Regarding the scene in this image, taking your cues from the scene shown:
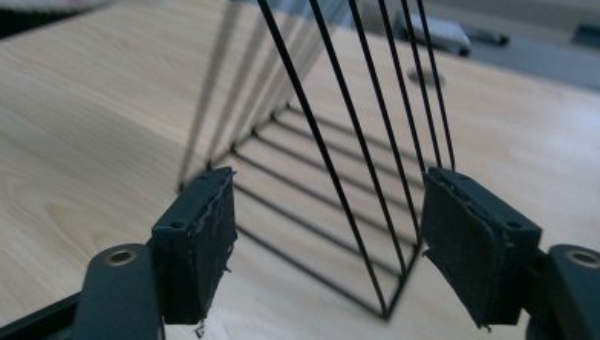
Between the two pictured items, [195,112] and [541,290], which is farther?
[195,112]

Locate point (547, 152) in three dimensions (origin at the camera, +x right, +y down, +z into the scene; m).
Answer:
(0.248, -0.018, 0.330)

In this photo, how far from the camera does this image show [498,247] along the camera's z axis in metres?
0.068

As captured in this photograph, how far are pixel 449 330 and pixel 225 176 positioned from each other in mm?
189

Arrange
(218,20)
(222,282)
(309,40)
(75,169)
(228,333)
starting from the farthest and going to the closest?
(218,20) > (309,40) > (75,169) > (222,282) > (228,333)

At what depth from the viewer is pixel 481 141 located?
1.115ft

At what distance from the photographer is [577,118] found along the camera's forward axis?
0.373 m

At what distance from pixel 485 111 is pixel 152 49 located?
445 mm

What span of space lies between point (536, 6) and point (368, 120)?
1157 mm

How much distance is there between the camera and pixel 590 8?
41.23 inches

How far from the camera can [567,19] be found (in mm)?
1090

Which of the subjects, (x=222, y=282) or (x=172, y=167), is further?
(x=172, y=167)

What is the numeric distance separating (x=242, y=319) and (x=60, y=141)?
0.259 meters

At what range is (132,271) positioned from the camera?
0.198 ft

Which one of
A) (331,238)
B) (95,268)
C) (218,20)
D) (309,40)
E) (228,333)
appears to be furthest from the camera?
(218,20)

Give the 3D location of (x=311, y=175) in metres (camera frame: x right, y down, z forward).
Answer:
(0.010, 0.005, 0.299)

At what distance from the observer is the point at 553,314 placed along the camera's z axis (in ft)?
0.200

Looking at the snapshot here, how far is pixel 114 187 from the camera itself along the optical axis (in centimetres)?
28.4

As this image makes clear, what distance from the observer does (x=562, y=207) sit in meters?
0.280

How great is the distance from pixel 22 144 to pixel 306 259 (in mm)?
299

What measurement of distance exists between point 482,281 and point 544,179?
295 mm

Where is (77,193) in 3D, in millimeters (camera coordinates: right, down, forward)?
(-187, 20, 278)

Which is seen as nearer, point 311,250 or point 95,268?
point 95,268
